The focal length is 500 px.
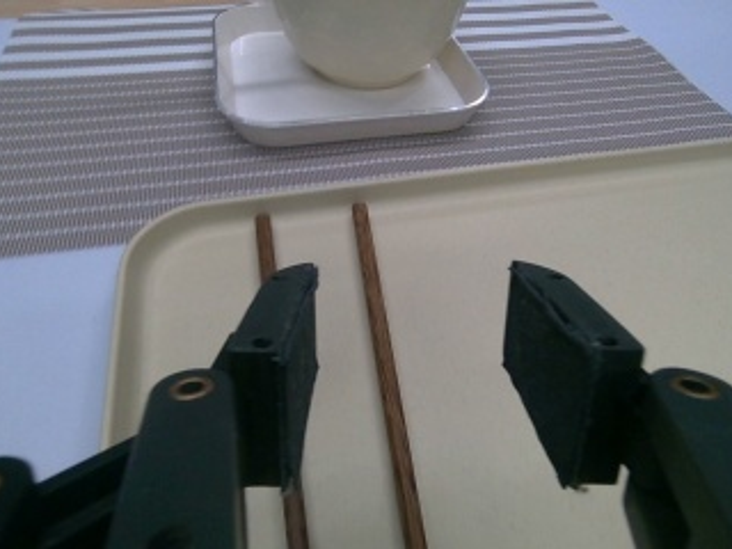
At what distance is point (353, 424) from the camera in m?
0.17

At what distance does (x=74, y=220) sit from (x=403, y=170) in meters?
0.16

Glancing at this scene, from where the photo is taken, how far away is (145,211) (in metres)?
0.23

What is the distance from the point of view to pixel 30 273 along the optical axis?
201mm

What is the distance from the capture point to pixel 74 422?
0.530ft

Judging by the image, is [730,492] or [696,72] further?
[696,72]

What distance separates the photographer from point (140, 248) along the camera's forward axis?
7.76 inches

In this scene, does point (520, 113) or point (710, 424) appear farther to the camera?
point (520, 113)

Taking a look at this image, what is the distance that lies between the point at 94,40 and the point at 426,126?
239mm

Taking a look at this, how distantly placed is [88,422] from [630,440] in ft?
0.52

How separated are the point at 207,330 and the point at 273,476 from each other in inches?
4.62

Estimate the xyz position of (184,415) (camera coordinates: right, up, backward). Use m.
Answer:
(-0.023, -0.018, -0.063)

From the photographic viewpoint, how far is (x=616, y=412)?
7.3 cm

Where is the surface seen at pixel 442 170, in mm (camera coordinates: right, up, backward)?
(36, 49, -236)

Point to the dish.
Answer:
[357,108]

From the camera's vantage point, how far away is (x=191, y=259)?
0.21m

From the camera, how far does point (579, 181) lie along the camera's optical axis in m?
0.25

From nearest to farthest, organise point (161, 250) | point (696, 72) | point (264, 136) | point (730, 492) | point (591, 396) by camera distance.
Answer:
point (730, 492)
point (591, 396)
point (161, 250)
point (264, 136)
point (696, 72)
